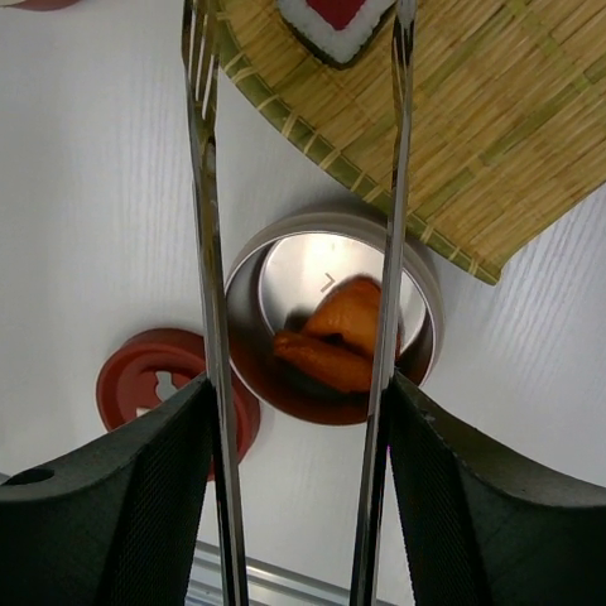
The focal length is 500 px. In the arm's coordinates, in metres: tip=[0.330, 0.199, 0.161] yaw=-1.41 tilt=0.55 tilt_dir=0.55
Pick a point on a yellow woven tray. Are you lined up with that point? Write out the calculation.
Yellow woven tray: at (543, 95)
Where the gripper would land: (359, 255)
Gap right in the image ≈ 0.079 m
Gap up in the image ≈ 0.083 m
Image right, in the arm's axes = (cos(yaw), sin(yaw)) = (cos(-1.41), sin(-1.41)) = (0.160, -0.987)
Image up, in the arm's axes = (-sin(yaw), cos(yaw)) = (0.987, 0.160)
Move = gap right × image right + gap up × image up = 0.079 × (0.160, -0.987) + 0.083 × (0.987, 0.160) = (0.095, -0.065) m
New position = tip + move = (0.330, 0.199) + (0.095, -0.065) = (0.425, 0.134) m
Distance to move = √(0.095² + (-0.065)²) = 0.115 m
Lined up (within 0.02 m)? 0.115 ≥ 0.02, so no
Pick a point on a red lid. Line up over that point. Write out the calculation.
Red lid: at (173, 350)
Where the gripper would land: (359, 255)
Gap right in the image ≈ -0.117 m
Gap up in the image ≈ -0.069 m
Image right, in the arm's axes = (cos(yaw), sin(yaw)) = (cos(-1.41), sin(-1.41)) = (0.160, -0.987)
Image up, in the arm's axes = (-sin(yaw), cos(yaw)) = (0.987, 0.160)
Move = gap right × image right + gap up × image up = -0.117 × (0.160, -0.987) + (-0.069) × (0.987, 0.160) = (-0.087, 0.104) m
New position = tip + move = (0.330, 0.199) + (-0.087, 0.104) = (0.243, 0.303) m
Distance to move = √((-0.087)² + 0.104²) = 0.136 m
Lined up to begin with (within 0.02 m)? 0.136 ≥ 0.02, so no
